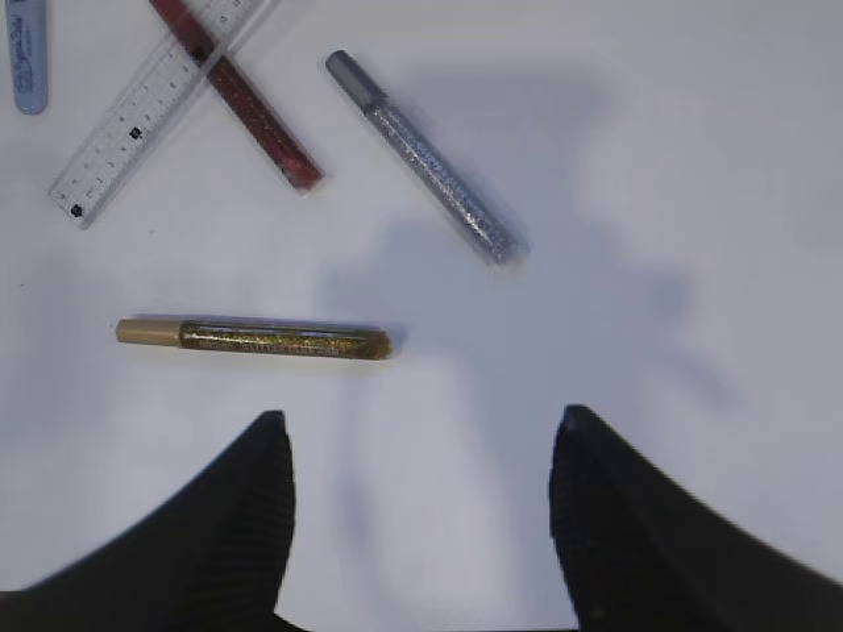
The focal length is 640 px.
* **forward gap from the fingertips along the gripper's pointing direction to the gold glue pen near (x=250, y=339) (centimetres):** 16
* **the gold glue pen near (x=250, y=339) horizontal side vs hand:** left
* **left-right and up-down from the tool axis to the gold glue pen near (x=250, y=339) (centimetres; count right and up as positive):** -7, -7
